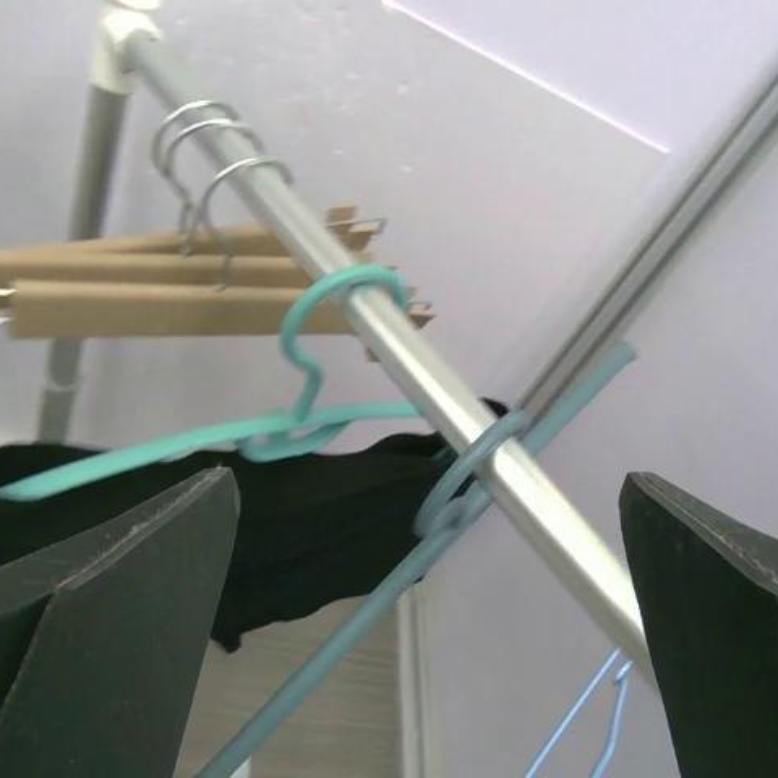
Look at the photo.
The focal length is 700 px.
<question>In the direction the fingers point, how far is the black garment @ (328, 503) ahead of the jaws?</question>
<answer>About 12 cm.</answer>
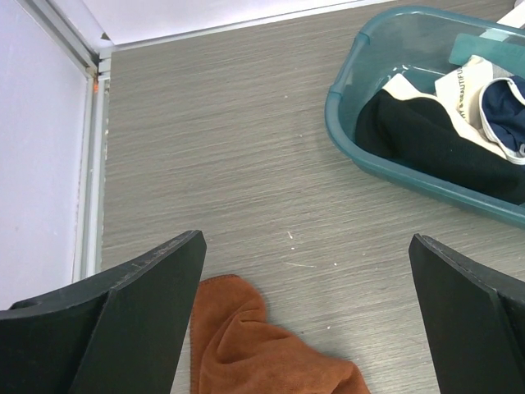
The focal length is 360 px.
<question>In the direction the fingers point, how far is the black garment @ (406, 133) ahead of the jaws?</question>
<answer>About 24 cm.</answer>
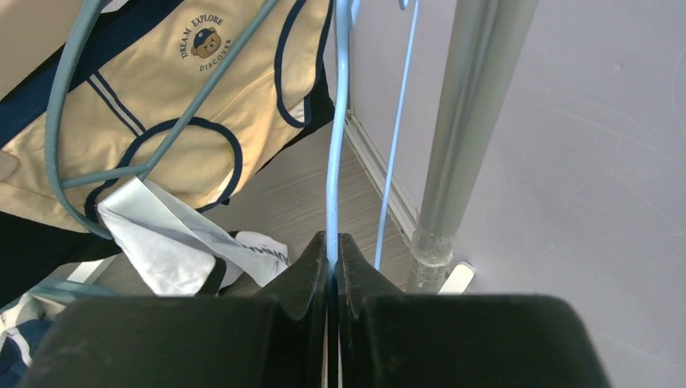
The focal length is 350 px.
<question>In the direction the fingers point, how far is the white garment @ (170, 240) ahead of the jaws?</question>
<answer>About 9 cm.</answer>
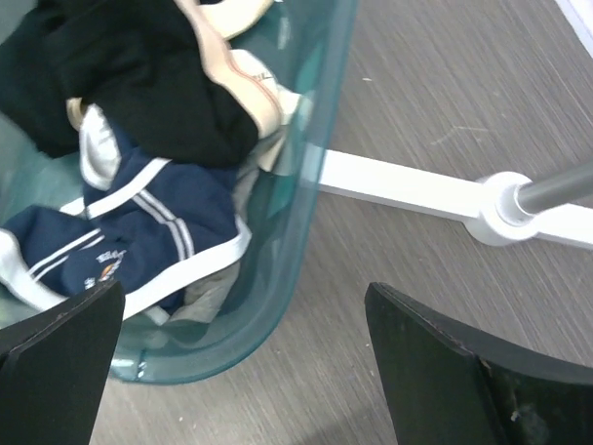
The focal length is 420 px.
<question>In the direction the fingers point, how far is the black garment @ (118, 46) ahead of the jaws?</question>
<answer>About 18 cm.</answer>
